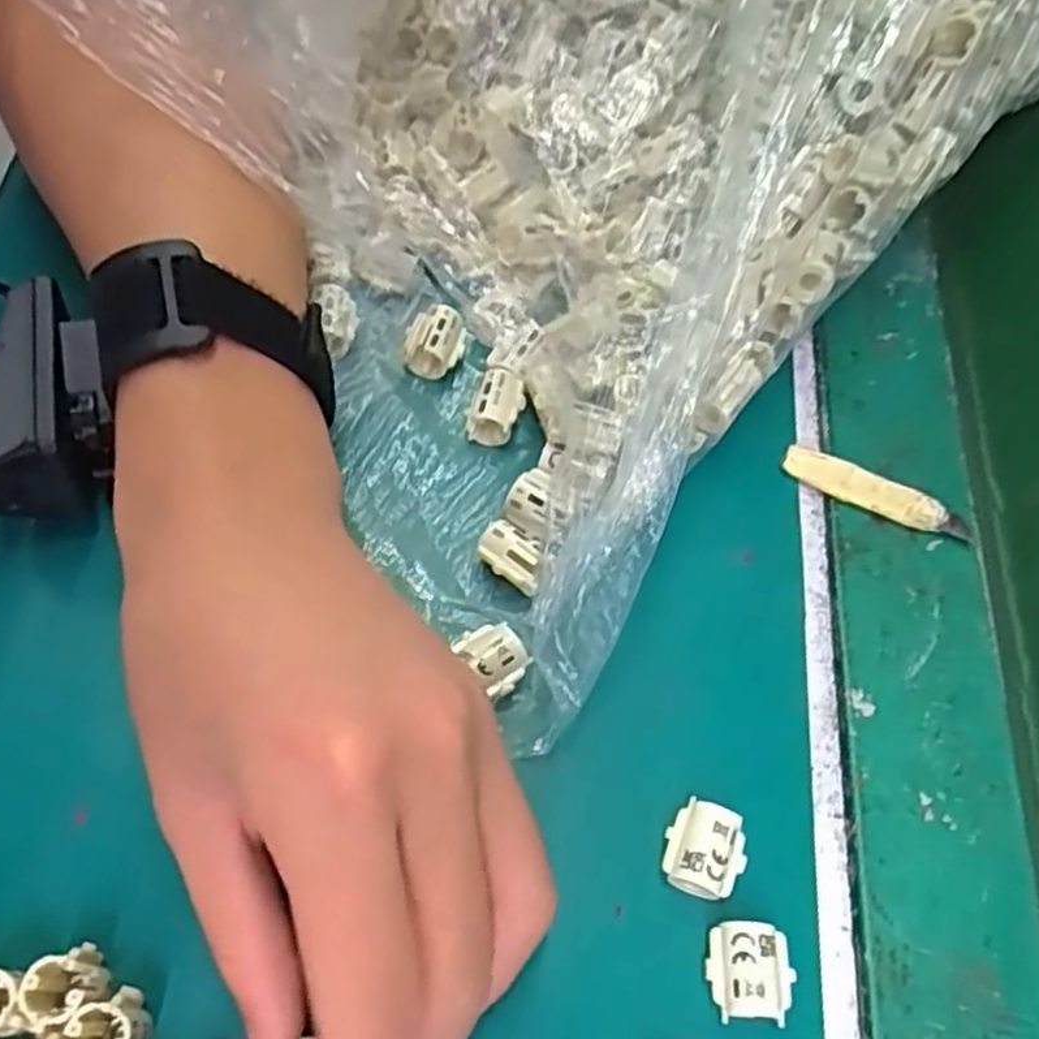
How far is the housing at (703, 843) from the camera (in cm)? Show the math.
Opposite edges: (704, 800), (704, 900)
True span ≈ 2.6 cm
Apparent span = 900 - 800 = 100 px
Focal length ≈ 840 px
Distance = focal length · true span / apparent span = 840 · 2.6 / 100 = 21.8 cm
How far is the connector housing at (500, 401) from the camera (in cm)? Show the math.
Opposite edges: (512, 370), (481, 446)
True span ≈ 2.7 cm
Apparent span = √((512 - 481)² + (446 - 370)²) = 82 px
Distance = focal length · true span / apparent span = 840 · 2.7 / 82 = 27.7 cm
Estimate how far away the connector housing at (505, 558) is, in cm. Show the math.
Opposite edges: (482, 534), (539, 575)
True span ≈ 2.1 cm
Apparent span = √((539 - 482)² + (575 - 534)²) = 70 px
Distance = focal length · true span / apparent span = 840 · 2.1 / 70 = 25.2 cm
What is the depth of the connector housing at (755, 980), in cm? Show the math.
Opposite edges: (749, 920), (749, 1021)
True span ≈ 2.5 cm
Apparent span = 1021 - 920 = 101 px
Distance = focal length · true span / apparent span = 840 · 2.5 / 101 = 20.8 cm
